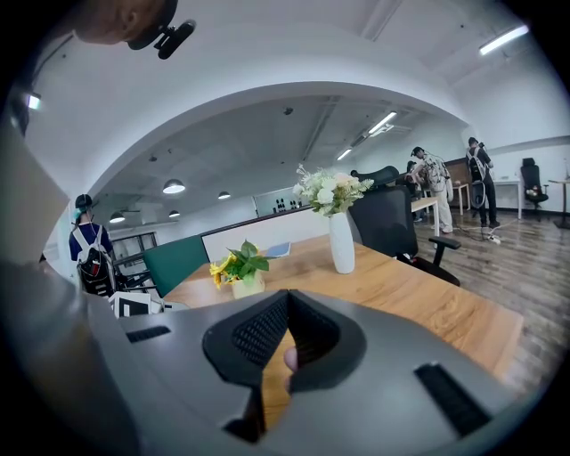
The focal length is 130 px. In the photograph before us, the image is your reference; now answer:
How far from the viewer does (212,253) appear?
0.899 m

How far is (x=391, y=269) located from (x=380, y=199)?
0.702 m

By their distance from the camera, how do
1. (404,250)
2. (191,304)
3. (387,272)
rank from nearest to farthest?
(387,272), (191,304), (404,250)

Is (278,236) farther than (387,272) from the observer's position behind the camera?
Yes

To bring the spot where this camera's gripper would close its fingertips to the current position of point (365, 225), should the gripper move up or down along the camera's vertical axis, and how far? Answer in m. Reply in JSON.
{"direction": "up", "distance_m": 0.043}

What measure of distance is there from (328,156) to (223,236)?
225.32 inches

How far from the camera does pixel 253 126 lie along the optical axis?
307.5 cm

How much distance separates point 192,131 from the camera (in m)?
2.450

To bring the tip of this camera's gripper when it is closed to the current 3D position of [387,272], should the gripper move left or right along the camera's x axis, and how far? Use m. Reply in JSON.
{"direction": "right", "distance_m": 0.311}

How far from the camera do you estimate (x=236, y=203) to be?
17.767 feet

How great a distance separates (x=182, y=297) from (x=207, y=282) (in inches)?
5.32

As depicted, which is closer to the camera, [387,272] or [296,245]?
[387,272]

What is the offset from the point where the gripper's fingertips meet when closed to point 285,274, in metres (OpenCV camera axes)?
(-0.008, 0.145, 0.404)

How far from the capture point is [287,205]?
19.615ft

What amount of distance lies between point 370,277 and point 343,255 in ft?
0.354

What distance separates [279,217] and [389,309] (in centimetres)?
79.1

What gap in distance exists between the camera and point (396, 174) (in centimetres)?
77.5

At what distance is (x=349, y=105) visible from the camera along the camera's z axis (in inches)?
103.21

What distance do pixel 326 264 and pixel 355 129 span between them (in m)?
5.266

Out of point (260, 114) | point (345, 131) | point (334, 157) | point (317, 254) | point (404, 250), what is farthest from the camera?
point (334, 157)

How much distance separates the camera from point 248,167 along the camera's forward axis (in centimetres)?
529.3

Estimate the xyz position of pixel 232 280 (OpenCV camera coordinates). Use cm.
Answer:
(-17.2, 17.1, 37.0)

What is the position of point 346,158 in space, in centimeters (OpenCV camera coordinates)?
(242.7, -280.3, 517.9)

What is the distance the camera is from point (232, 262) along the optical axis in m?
0.394

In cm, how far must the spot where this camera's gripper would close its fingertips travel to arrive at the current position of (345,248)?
34.6

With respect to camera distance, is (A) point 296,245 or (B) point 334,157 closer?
(A) point 296,245

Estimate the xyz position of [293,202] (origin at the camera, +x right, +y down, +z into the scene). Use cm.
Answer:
(18.9, -96.8, 589.0)
